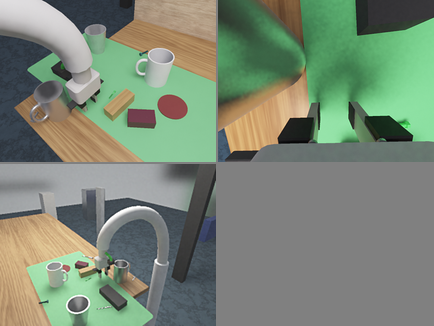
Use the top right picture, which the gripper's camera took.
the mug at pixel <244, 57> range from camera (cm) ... 2.8
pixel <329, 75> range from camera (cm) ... 12.1
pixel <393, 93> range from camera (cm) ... 12.6
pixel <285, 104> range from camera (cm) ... 12.8
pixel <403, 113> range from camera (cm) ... 13.1
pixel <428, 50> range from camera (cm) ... 11.8
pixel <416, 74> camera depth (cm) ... 12.3
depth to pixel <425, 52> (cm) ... 11.8
